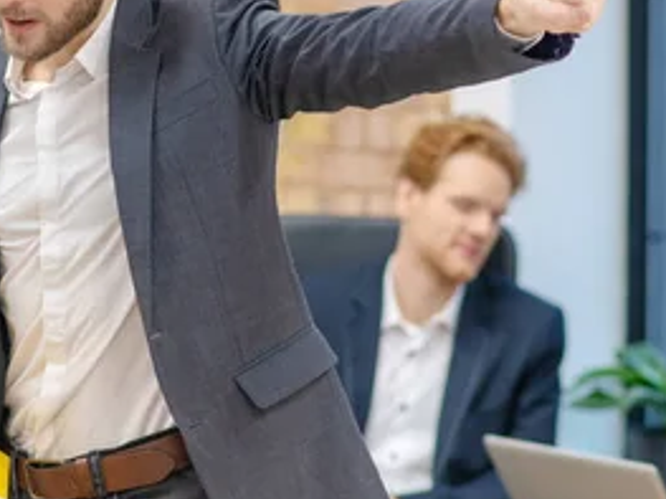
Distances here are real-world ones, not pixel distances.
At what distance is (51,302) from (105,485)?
0.21 metres

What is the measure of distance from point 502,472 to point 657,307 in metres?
1.47

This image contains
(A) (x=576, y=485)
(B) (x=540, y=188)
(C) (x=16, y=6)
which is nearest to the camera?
(C) (x=16, y=6)

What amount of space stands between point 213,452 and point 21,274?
31cm

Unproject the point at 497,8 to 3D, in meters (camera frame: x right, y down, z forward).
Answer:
(0.15, -0.22, 2.27)

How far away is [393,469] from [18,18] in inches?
75.6

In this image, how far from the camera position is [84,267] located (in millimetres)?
2613

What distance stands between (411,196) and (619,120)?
1.12 metres

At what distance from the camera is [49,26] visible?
8.39 ft

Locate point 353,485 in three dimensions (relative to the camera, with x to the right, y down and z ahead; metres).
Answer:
(0.02, 0.26, 2.65)

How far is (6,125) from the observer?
270 centimetres

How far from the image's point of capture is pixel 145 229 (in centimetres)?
255

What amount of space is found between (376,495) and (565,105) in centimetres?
260

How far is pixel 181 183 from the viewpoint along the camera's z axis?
2567 mm

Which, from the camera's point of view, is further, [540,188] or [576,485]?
[540,188]

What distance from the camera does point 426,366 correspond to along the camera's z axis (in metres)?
4.32

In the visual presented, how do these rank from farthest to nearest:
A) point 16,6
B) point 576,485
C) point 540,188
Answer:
point 540,188
point 576,485
point 16,6

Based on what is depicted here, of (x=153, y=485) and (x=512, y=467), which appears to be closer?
(x=153, y=485)

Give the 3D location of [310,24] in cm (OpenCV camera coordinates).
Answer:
(-2, -23, 248)

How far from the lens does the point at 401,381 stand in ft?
14.2

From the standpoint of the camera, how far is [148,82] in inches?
102

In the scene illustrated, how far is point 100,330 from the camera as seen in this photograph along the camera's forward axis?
260 cm

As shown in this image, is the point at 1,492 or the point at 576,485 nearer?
the point at 1,492
